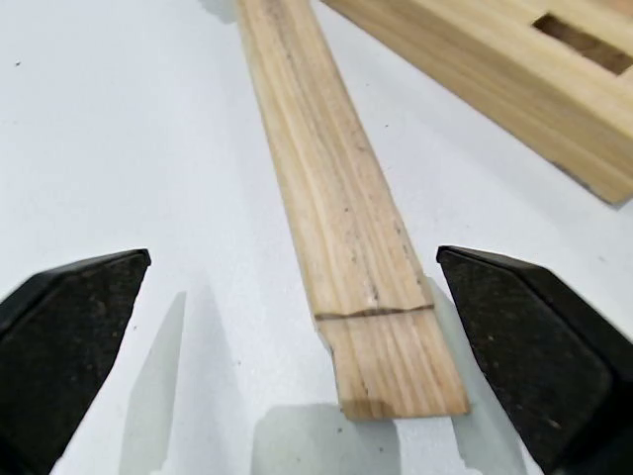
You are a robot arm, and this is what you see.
As the crow flies, the point at 500,260 to the loose leg at pixel 336,199 is 60 mm.
The Euclidean distance from the point at 211,319 to the point at 393,73 measures 155 mm.
Of the point at 500,260 and the loose leg at pixel 336,199, the camera is closer to the point at 500,260.
Between the point at 211,319 and the point at 501,124, the one lying at greater depth is the point at 501,124.
From where the picture was taken, the point at 480,196 is about 127 mm away.
Relative to the camera, the point at 393,73 is deeper than the point at 199,357 by 54 mm.
The range from the camera to the point at 527,18 is 133 mm.
